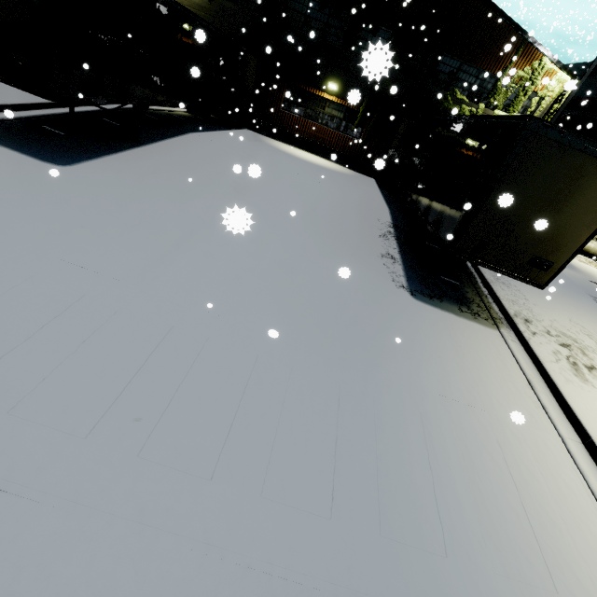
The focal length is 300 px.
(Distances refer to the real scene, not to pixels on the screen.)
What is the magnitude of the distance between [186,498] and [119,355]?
6.66ft

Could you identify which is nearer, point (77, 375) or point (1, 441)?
point (1, 441)

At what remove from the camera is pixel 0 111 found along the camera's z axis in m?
8.43

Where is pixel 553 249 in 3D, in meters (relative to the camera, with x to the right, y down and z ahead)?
(5.62, -1.08, 6.58)

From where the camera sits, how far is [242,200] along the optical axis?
919 centimetres

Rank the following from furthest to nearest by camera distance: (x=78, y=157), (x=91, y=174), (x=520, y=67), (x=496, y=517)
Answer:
(x=520, y=67) > (x=78, y=157) > (x=91, y=174) > (x=496, y=517)

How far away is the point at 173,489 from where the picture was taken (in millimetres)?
3074

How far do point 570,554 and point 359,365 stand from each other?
3.54m

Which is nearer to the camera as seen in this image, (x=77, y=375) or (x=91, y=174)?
(x=77, y=375)

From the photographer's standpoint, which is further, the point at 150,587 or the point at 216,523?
the point at 216,523

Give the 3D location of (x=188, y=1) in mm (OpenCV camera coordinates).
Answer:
(-6162, -16703, 16781)

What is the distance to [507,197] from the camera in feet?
12.8

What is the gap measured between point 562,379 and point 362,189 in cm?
1174

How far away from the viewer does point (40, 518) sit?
263 centimetres

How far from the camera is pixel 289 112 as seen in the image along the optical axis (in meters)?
19.3

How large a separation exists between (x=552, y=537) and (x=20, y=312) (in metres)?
7.76

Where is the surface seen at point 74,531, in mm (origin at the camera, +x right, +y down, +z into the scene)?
(-1976, 2050, 2629)

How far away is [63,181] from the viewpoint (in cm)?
687

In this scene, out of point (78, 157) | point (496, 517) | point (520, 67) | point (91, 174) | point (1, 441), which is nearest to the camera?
point (1, 441)

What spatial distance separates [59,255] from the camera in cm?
507

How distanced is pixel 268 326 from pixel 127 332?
7.14ft

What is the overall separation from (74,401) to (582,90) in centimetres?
3882

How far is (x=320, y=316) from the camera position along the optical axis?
5984 millimetres
